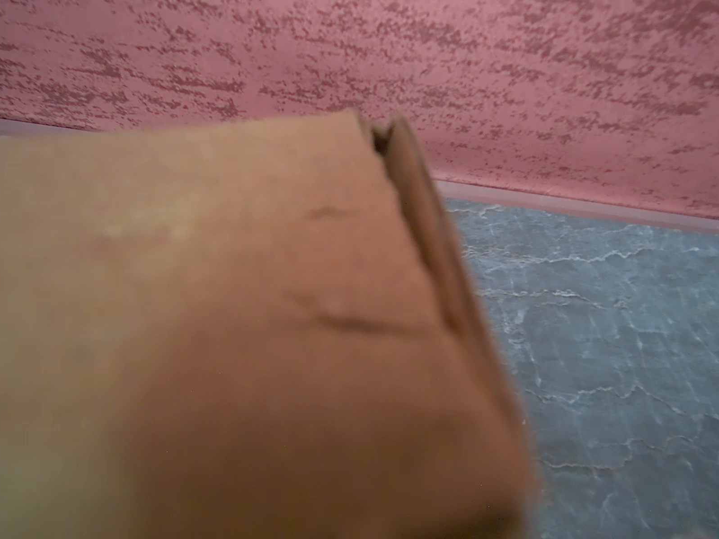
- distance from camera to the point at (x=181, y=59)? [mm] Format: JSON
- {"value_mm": 186}
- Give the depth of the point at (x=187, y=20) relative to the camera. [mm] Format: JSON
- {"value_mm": 166}
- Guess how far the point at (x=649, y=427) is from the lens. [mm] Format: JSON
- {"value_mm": 184}
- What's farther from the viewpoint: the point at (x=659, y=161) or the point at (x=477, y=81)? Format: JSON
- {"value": "point at (x=659, y=161)"}
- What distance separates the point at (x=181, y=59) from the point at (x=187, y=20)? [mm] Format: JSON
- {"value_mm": 27}
